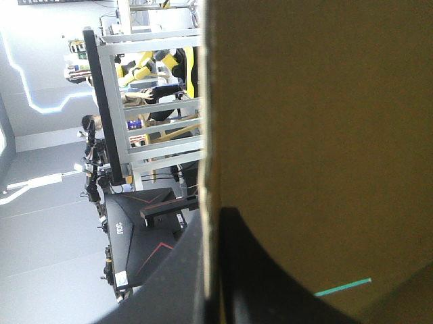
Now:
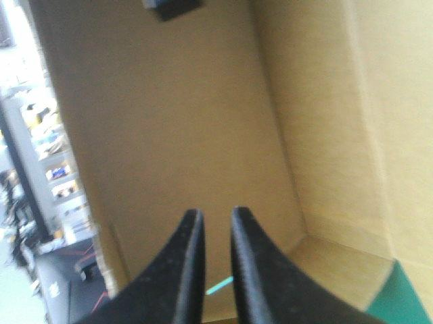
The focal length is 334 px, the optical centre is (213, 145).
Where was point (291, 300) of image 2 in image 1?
on the gripper
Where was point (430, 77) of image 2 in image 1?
out of view
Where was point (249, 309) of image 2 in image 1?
on the gripper
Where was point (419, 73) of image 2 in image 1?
out of view
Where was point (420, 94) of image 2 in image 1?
out of view
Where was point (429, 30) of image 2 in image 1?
out of view
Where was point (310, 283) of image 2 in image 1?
on the gripper
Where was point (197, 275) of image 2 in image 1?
on the gripper
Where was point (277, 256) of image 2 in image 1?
on the gripper
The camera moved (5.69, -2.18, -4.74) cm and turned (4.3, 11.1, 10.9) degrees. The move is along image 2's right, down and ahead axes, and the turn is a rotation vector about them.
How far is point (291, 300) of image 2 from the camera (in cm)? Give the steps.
Same point in image 1: it moves with the camera, so can't triangulate
Depth by eye ≈ 6.5 cm
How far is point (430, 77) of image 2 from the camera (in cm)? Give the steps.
Same point in image 1: out of view, so can't triangulate
Depth by eye ≈ 18.5 cm
